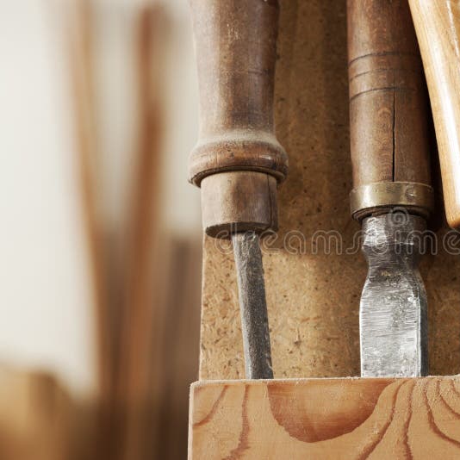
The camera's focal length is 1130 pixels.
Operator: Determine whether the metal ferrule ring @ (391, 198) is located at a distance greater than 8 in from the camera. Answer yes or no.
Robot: Yes.
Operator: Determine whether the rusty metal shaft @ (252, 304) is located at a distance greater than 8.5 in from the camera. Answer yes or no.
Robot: Yes.
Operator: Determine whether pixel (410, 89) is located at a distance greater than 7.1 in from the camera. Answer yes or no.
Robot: Yes.
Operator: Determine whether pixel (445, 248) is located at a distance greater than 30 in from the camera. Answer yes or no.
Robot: No.
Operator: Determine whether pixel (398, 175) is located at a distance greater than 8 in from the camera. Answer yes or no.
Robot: Yes.
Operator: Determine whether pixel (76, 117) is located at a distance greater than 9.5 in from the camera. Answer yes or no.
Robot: Yes.
